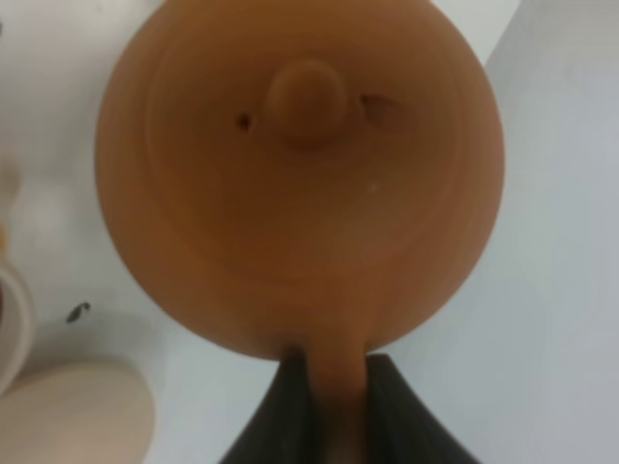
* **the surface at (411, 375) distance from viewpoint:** 40 cm
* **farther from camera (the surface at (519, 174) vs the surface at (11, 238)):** the surface at (519, 174)
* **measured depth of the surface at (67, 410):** 22 cm
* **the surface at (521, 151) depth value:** 37 cm
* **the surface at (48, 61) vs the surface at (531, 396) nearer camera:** the surface at (48, 61)
